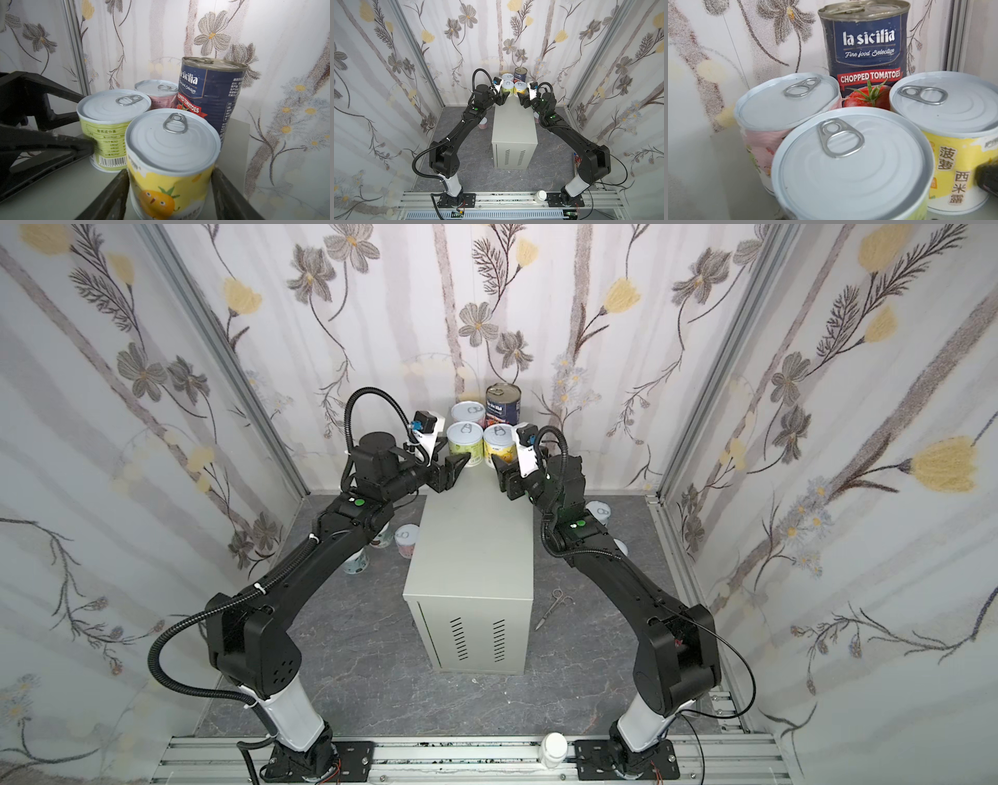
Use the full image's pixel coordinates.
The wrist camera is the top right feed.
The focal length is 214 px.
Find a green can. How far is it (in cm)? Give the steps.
Location: (851, 179)
Opposite edges: (778, 202), (926, 202)
Apparent size = 926 − 778 = 148 px
Physical size ≈ 5.8 cm
Depth = focal length × physical size ÷ apparent size = 214 × 5.8 ÷ 148 = 8.4 cm
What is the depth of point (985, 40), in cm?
62.6
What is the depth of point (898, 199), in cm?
8.3
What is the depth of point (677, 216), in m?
0.328
